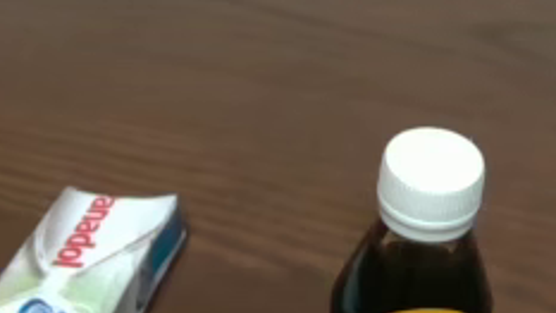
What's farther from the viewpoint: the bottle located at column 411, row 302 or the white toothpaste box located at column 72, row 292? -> white toothpaste box
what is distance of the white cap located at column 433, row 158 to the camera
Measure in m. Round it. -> 0.22
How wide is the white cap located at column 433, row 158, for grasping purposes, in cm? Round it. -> 3
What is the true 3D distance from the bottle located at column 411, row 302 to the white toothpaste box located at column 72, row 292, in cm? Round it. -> 12
